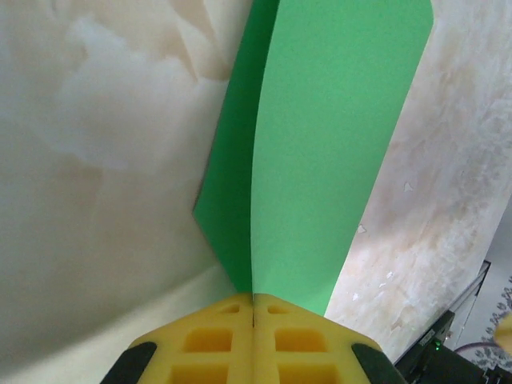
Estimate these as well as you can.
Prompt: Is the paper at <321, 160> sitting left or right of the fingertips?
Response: right

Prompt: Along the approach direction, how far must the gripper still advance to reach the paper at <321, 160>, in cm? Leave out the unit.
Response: 4.0

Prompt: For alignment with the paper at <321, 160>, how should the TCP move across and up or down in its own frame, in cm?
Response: 2.5 to the right / 3.2 up

